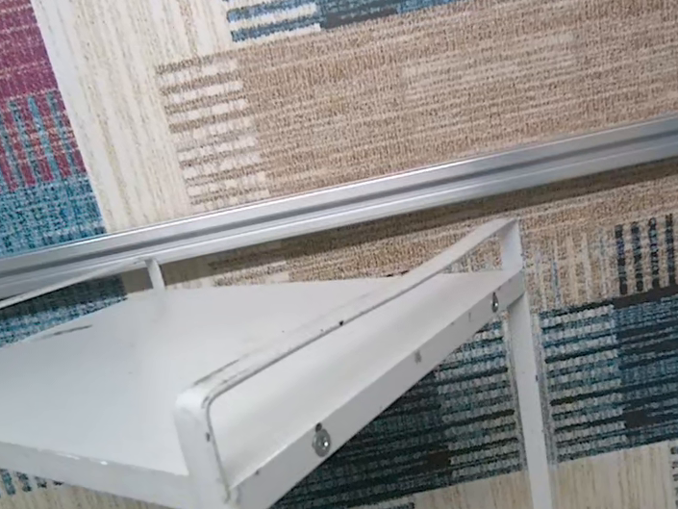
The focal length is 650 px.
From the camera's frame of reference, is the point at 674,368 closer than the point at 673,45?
No

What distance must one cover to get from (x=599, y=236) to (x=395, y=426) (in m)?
0.263

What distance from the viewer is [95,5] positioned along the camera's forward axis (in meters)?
0.547

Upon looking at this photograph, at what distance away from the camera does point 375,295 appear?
255 mm

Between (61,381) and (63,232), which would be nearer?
(61,381)

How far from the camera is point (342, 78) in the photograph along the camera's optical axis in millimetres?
552

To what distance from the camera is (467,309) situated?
27.5 centimetres

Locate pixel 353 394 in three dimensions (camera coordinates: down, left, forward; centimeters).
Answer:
(4.4, -0.6, 21.3)

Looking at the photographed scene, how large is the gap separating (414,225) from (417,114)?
0.283 ft

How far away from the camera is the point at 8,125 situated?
566 millimetres

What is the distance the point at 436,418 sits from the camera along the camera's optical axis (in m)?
0.644

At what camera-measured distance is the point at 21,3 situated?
0.548m

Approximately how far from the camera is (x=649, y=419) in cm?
59.1

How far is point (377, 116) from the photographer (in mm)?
557

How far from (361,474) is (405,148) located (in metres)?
0.314

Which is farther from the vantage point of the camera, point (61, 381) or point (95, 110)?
point (95, 110)

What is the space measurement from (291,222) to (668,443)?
41.3 centimetres

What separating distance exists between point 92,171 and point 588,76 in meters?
0.417

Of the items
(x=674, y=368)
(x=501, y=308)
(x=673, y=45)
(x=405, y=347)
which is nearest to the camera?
(x=405, y=347)

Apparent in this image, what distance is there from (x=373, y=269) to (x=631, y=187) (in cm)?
23.7

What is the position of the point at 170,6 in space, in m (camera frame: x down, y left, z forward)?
(-0.174, 0.126, 0.545)

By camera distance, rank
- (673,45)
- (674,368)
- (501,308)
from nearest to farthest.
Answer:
1. (501,308)
2. (673,45)
3. (674,368)

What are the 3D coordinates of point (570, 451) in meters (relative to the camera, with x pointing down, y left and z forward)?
(0.182, -0.230, 0.601)
